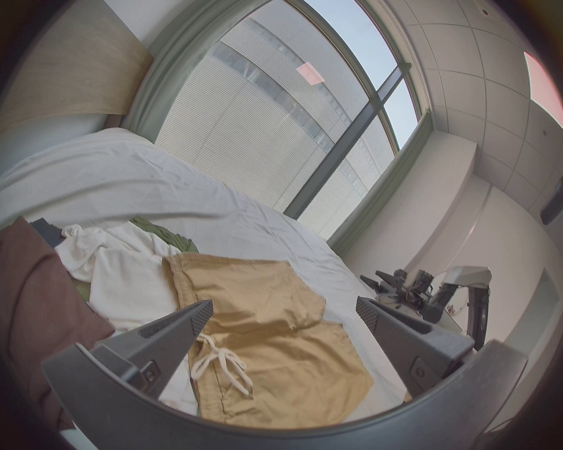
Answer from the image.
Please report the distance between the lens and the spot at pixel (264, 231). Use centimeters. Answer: 76.2
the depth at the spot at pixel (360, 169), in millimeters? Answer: 1606
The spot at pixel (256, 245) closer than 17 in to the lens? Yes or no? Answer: no
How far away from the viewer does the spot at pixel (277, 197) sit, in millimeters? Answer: 1507
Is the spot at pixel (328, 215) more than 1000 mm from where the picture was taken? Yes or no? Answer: yes
